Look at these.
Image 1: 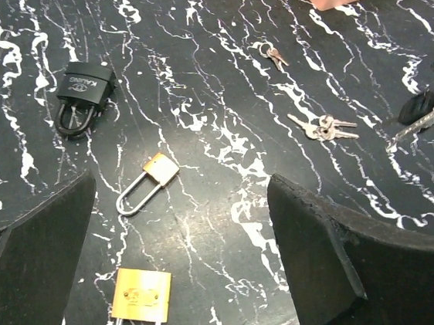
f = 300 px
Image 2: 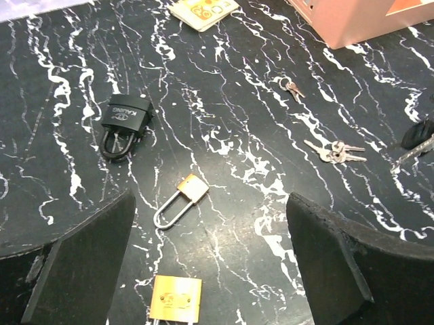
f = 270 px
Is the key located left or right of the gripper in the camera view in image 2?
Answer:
right
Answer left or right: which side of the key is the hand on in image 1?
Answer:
left
